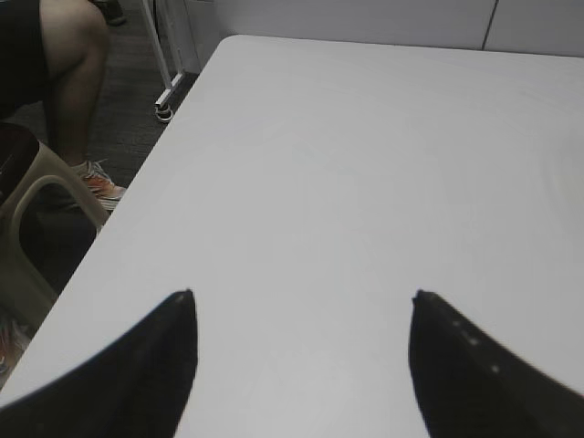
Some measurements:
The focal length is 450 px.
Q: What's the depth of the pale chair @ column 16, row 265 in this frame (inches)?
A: 30.3 in.
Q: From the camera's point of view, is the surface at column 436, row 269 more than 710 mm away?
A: No.
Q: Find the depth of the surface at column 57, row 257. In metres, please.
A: 1.154 m.
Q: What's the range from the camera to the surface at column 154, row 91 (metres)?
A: 1.639 m.
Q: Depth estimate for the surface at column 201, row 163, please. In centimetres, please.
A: 50.5 cm.
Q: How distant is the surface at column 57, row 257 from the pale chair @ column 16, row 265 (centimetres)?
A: 41.0 cm.
